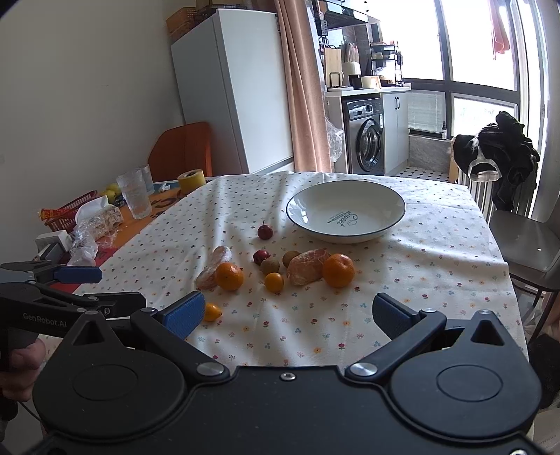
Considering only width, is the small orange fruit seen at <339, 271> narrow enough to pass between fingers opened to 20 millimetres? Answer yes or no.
no
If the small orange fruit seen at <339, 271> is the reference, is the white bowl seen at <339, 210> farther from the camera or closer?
farther
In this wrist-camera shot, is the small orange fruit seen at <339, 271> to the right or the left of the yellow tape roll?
right
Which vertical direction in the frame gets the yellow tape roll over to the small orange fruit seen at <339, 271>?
down
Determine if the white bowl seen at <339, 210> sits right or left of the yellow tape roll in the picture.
right
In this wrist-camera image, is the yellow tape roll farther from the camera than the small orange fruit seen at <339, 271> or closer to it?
farther
